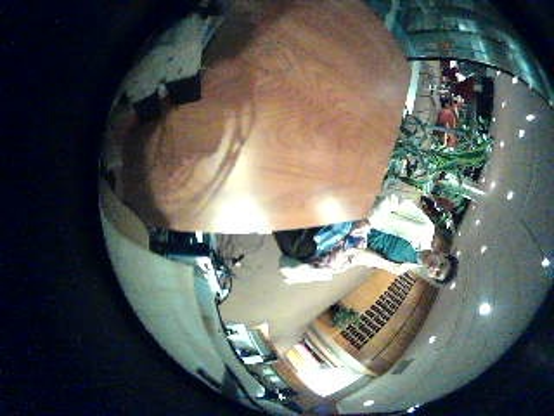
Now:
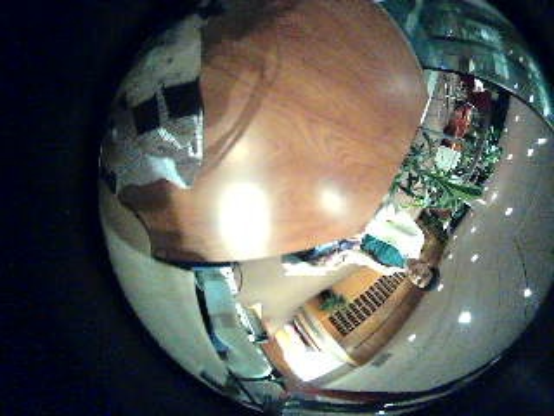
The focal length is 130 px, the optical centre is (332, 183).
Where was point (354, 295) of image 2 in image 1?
[364, 307]
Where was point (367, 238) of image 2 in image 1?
[373, 234]
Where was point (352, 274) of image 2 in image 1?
[360, 286]
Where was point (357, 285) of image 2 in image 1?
[367, 296]
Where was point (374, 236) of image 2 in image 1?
[381, 230]
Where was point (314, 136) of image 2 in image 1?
[304, 71]
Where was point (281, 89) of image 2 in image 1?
[276, 32]
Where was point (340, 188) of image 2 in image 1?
[336, 139]
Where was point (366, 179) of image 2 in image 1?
[364, 137]
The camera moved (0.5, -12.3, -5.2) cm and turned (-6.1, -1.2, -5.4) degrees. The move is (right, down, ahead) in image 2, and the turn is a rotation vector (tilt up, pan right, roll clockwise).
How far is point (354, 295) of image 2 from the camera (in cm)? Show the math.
Match in image 1: (364, 307)
Lens distortion: too large to triangulate
Depth by eye ≈ 353.5 cm
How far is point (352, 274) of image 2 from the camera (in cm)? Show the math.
Match in image 1: (360, 286)
Lens distortion: too large to triangulate
Depth by eye ≈ 418.2 cm
